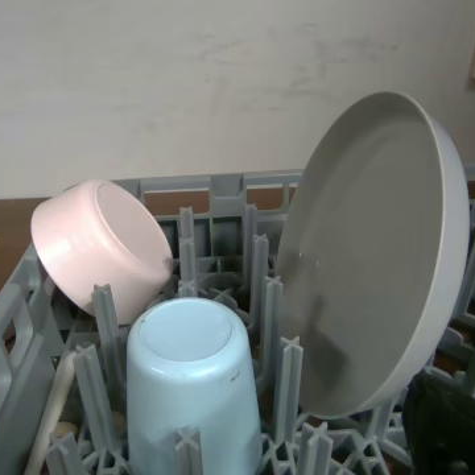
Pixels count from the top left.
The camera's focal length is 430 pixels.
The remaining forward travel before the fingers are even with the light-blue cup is 7.7 centimetres.
